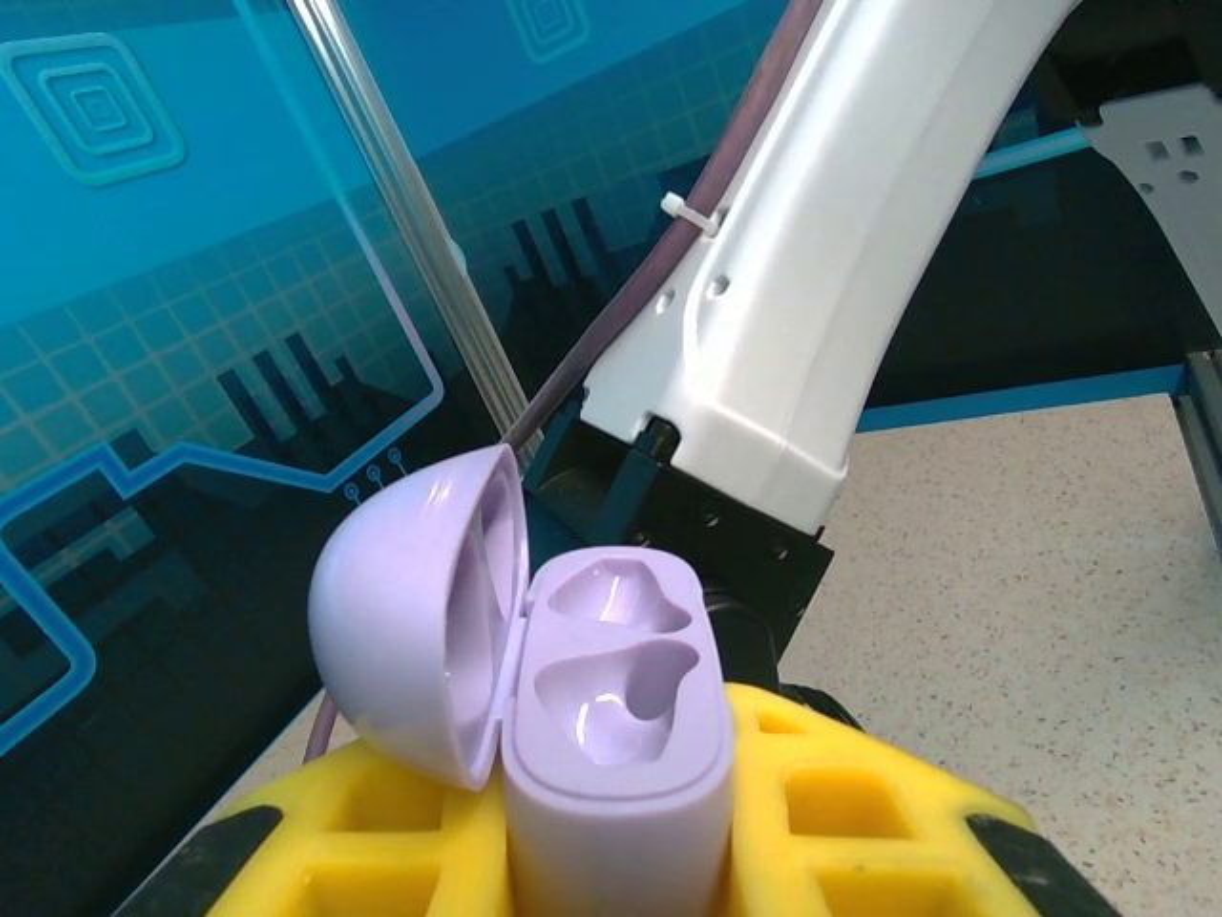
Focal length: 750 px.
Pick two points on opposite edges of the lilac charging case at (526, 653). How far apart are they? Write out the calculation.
Actual size ≈ 4.2 cm
Opposite edges: (379, 495), (720, 861)
Size in pixels = √((720 − 379)² + (861 − 495)²) = 500 px
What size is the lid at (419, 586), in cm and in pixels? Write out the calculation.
Actual size ≈ 2.7 cm
Opposite edges: (419, 470), (419, 770)
Size in pixels = 770 − 470 = 300 px
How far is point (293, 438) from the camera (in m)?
0.750
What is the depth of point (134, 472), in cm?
62.3
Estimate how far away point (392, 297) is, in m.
0.873
